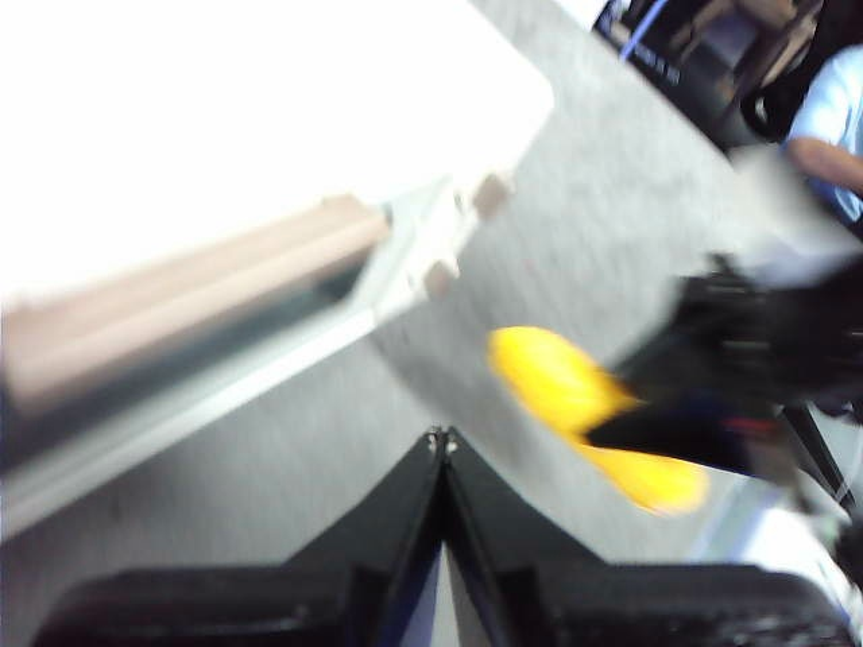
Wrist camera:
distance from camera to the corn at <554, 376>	30 centimeters.
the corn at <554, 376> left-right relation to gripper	Right.
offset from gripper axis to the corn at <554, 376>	Right: 5 centimeters, down: 6 centimeters.
